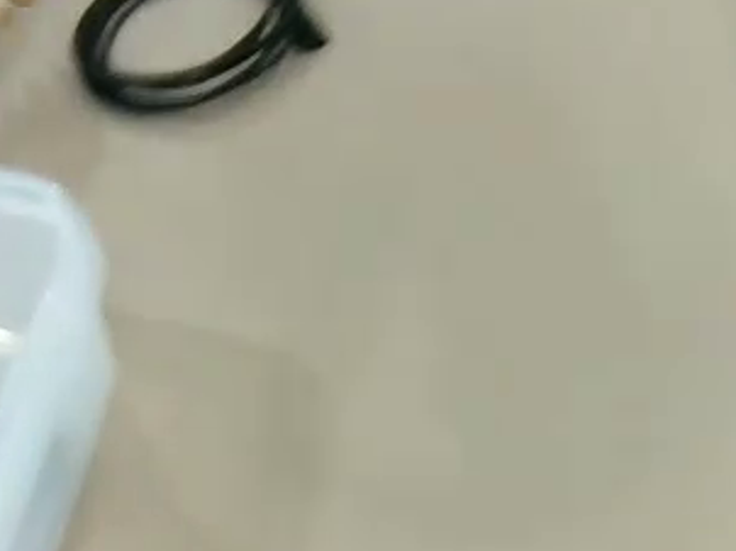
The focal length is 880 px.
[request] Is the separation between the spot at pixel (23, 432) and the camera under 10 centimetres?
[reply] no
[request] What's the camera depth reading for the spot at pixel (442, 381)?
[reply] 41.5 centimetres
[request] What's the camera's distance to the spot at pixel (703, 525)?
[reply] 37.2 centimetres
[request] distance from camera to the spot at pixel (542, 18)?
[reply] 54.6 centimetres
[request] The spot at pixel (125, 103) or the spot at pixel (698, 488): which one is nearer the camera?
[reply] the spot at pixel (698, 488)
